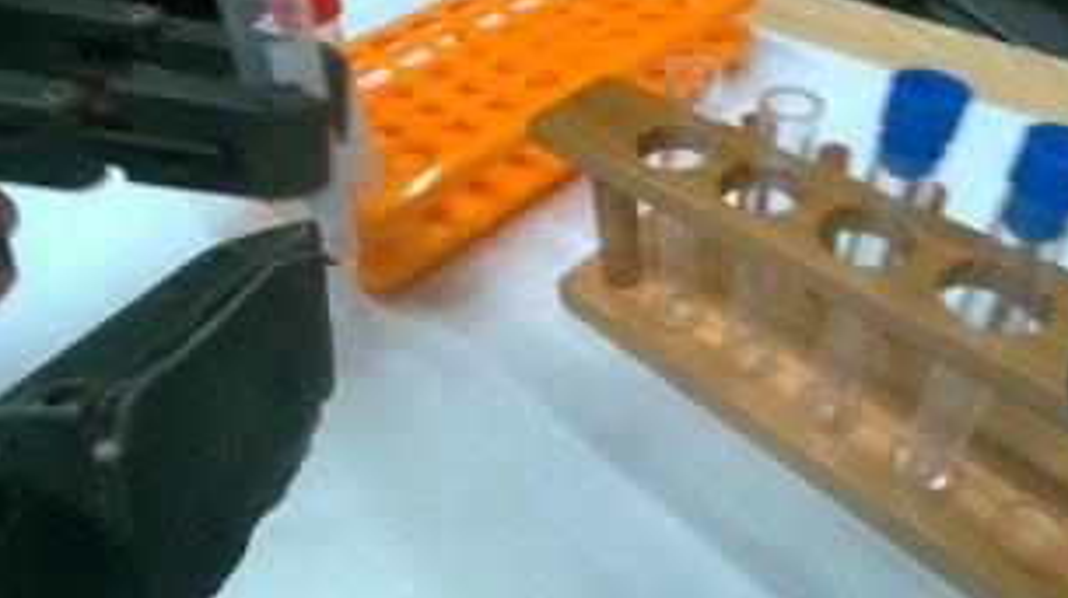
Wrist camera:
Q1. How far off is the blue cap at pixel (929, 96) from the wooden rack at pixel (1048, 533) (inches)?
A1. Approximately 4.8 inches.

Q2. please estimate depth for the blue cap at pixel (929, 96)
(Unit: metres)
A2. That's 0.151 metres.

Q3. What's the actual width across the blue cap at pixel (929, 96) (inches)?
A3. About 0.6 inches across.

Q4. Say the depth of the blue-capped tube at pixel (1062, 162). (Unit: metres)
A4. Its depth is about 0.137 metres.

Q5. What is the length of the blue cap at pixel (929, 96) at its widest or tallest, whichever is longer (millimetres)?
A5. Estimated 23 millimetres.

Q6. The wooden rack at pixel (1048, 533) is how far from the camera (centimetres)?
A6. Around 19.2 centimetres.

